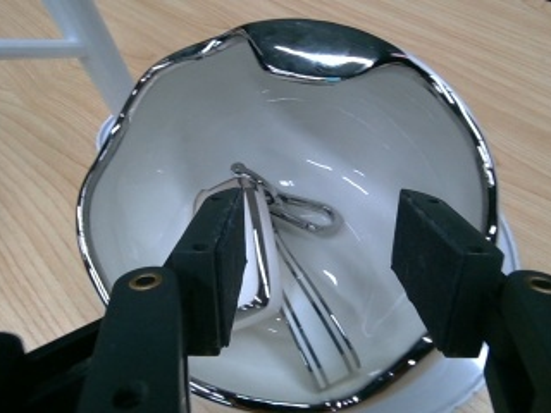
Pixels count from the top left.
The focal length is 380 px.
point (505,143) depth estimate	226 mm
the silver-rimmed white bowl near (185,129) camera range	155 mm
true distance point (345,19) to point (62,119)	229 mm
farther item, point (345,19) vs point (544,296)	Point (345,19)
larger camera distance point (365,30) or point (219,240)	Point (365,30)
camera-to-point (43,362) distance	63 mm
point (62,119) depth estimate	274 mm
